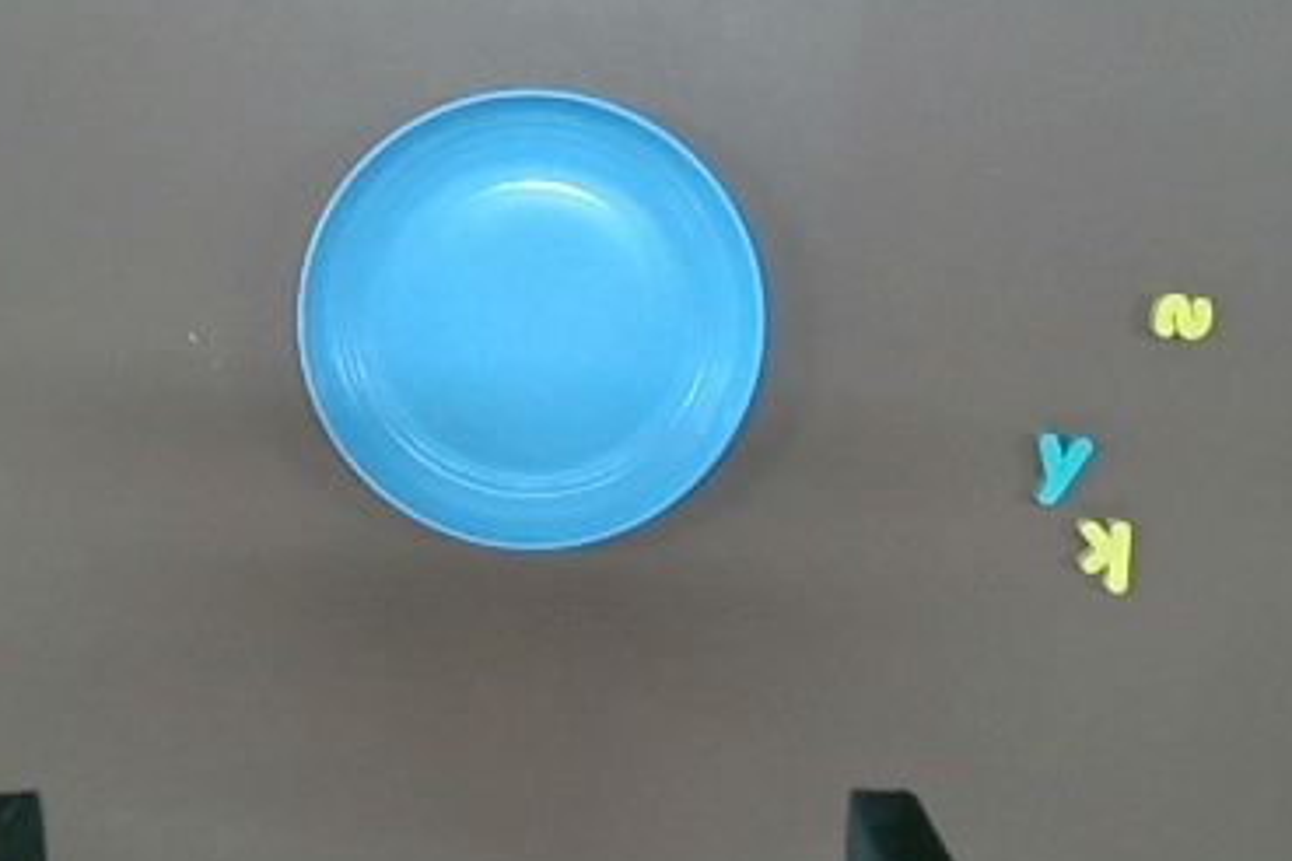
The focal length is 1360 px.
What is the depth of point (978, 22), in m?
0.578
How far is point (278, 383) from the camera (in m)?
0.608
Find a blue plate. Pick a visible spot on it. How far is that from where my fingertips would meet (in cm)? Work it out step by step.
Where the fingertips would meet: pixel (450, 822), depth ≈ 16.4 cm
Blue plate: pixel (530, 323), depth ≈ 59.6 cm
Ahead = object depth - fingertip depth = 59.6 - 16.4 = 43.2 cm
Right of the fingertips ≈ 0.8 cm
Down from the fingertips ≈ -5.6 cm
Straight-line distance = √(ahead² + right² + down²) = √(43.2² + 0.8² + (-5.6)²) = 43.6 cm
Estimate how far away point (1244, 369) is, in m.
0.595
